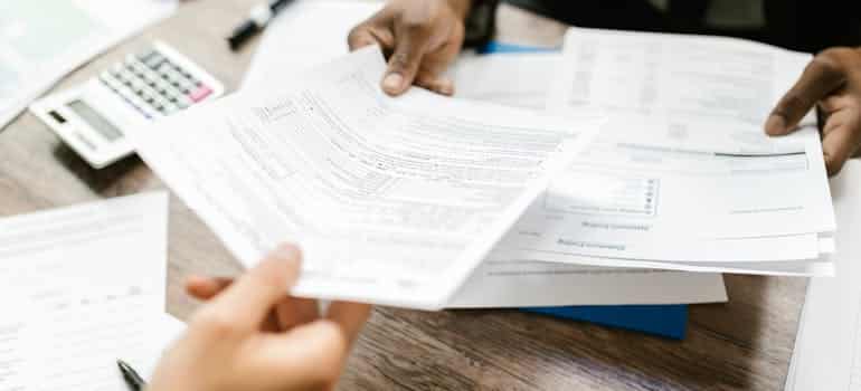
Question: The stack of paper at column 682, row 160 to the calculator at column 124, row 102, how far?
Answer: 41.2 centimeters or so.

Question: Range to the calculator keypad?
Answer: Its depth is about 66.3 centimeters.

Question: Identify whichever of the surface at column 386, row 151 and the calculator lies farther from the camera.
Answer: The calculator is farther.

